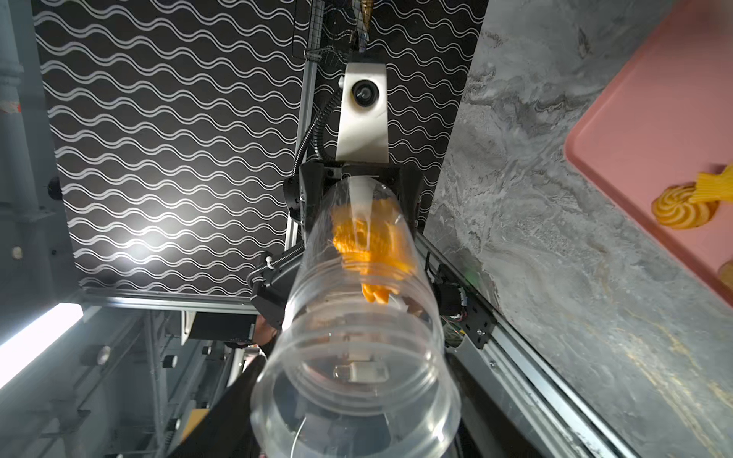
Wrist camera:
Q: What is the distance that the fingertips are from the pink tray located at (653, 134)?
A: About 404 mm.
